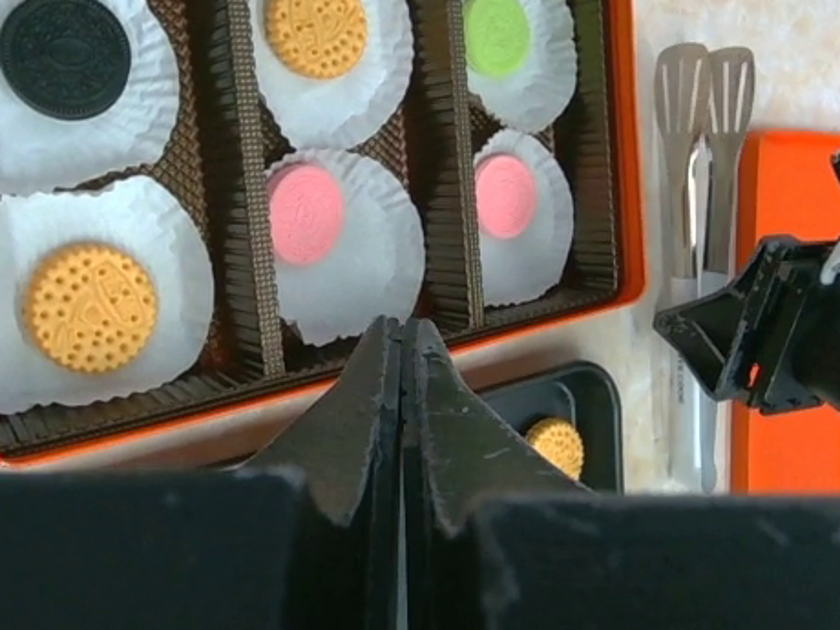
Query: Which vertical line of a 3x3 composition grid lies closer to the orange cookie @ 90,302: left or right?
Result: left
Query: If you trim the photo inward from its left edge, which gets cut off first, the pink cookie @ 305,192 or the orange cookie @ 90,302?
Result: the orange cookie
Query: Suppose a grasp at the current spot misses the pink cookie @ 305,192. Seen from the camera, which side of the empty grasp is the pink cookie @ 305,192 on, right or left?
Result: left
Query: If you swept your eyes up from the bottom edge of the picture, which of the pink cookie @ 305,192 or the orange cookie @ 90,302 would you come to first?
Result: the orange cookie
